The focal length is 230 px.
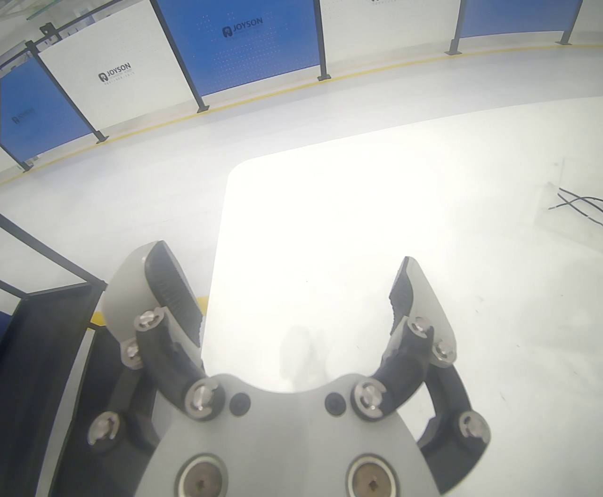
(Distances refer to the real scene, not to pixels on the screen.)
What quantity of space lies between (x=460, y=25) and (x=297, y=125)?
2121 mm

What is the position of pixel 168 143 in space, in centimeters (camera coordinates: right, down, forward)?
(-134.4, -113.6, 237.8)

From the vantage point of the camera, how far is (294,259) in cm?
30.5

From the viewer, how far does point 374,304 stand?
246 millimetres

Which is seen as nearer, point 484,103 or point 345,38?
point 484,103

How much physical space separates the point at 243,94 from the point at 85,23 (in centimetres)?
169.8

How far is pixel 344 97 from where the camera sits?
2.152 meters

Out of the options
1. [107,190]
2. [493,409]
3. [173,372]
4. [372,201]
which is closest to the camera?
[173,372]

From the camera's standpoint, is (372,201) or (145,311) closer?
(145,311)

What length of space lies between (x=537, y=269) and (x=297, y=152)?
397mm

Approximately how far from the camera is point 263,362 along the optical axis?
0.237 metres

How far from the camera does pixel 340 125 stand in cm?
185.5

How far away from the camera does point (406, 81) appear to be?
2086 millimetres

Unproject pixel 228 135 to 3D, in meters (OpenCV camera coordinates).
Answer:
(-0.634, -1.111, 2.185)

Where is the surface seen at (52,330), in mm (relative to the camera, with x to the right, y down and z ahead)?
(-766, 263, 663)

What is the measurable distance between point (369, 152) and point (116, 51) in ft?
10.511

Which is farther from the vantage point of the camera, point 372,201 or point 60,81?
point 60,81

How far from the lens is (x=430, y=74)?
2.091 metres

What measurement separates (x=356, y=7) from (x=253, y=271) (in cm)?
301.9

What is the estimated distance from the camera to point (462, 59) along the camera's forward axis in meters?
2.171

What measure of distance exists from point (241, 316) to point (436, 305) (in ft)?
0.742

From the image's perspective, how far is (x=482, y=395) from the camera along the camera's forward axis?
0.179m

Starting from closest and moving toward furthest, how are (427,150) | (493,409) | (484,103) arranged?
1. (493,409)
2. (427,150)
3. (484,103)
